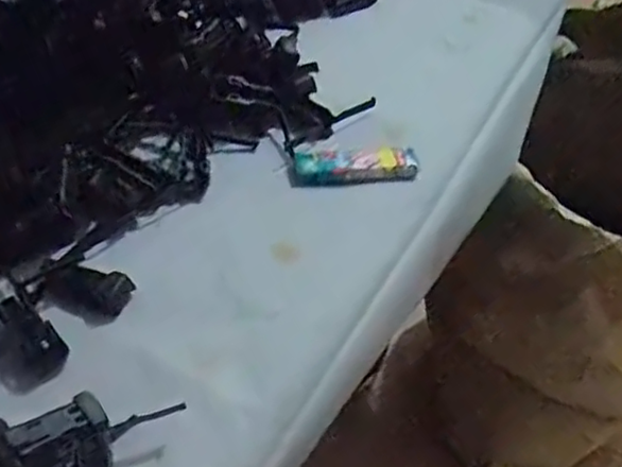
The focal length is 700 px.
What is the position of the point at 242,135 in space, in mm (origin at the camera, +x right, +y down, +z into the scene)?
(-46, -66, 472)

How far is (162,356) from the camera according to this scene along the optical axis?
358mm

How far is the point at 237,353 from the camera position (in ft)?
1.18

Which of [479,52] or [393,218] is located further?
[479,52]

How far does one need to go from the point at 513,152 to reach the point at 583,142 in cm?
32.5

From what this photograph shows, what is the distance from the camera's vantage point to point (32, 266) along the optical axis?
38.2 centimetres

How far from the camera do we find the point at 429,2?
0.60 meters

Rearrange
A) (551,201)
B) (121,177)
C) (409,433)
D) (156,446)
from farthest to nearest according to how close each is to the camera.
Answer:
(409,433)
(551,201)
(121,177)
(156,446)

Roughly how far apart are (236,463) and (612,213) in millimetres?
649

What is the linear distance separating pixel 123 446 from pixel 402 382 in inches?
26.67

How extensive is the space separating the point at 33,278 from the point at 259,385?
0.448 feet

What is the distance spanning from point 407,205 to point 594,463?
69.8 cm

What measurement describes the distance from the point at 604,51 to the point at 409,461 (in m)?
0.58

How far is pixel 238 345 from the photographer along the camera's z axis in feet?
1.20

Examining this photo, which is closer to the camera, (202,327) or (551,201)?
(202,327)

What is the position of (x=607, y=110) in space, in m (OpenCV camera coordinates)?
(0.325, -0.134, 0.757)

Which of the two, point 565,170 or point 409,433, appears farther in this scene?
point 409,433

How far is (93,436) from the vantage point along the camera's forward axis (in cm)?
31.2

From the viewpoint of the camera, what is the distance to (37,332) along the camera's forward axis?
358 mm

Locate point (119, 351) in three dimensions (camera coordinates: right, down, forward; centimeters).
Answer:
(-9.8, 6.1, 35.9)

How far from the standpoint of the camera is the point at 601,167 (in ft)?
2.63

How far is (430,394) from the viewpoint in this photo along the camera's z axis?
3.051 ft

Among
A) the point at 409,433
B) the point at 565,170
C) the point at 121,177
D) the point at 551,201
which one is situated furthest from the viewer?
the point at 409,433
